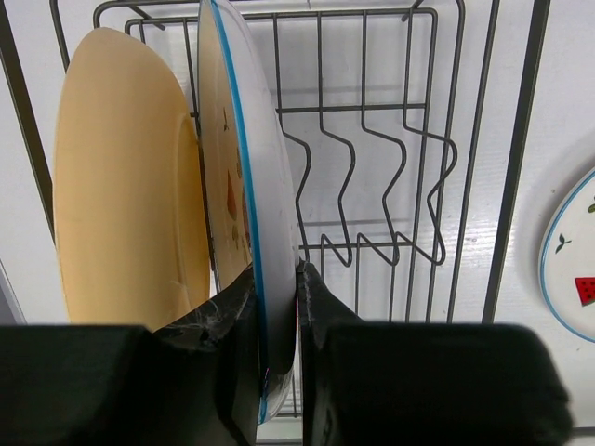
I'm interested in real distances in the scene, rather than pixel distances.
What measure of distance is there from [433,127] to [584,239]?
168mm

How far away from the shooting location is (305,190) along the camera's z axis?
304 millimetres

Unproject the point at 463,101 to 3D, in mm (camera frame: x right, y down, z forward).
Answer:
(128, -96, 279)

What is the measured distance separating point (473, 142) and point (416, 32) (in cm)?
9.4

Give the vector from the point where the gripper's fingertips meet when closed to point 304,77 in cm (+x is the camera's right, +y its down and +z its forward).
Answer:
(1.1, -12.8, 12.3)

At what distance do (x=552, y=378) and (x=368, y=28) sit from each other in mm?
280

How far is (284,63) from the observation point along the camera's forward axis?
0.883 ft

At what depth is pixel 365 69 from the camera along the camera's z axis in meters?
0.270

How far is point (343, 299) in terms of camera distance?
344 mm

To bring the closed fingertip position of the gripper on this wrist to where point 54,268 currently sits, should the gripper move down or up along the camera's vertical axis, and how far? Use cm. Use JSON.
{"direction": "down", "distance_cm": 2.3}

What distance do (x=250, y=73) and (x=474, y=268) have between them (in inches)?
11.56

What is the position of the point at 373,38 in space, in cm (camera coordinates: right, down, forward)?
(5.5, -13.7, 26.4)

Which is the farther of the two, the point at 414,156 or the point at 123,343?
the point at 414,156

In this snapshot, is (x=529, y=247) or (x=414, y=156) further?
(x=529, y=247)

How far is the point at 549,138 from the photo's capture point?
11.36 inches

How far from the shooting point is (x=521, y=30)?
0.856 ft

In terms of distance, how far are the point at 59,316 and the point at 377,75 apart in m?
0.369

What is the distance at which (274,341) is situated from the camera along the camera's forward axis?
10.7cm

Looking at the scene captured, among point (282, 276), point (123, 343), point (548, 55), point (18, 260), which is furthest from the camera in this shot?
point (18, 260)

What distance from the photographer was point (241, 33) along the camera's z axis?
0.392ft

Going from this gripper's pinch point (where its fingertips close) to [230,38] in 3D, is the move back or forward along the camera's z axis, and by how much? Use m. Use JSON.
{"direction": "back", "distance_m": 0.033}

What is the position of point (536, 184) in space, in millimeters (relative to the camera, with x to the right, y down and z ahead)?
(200, -35, 302)

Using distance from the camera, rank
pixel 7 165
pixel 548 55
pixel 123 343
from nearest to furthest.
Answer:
pixel 123 343
pixel 548 55
pixel 7 165

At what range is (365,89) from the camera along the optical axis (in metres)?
0.277

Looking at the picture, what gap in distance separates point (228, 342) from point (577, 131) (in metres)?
0.336

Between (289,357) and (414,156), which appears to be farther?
(414,156)

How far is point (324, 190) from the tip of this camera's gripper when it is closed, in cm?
16.4
